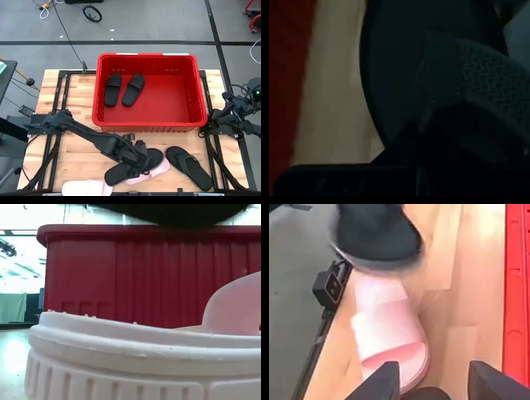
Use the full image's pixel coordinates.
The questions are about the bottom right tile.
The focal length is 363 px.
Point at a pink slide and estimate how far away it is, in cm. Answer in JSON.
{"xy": [389, 331], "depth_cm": 48.6}
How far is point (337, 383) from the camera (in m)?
0.519
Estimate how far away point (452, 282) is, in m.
0.587
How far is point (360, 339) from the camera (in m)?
0.491
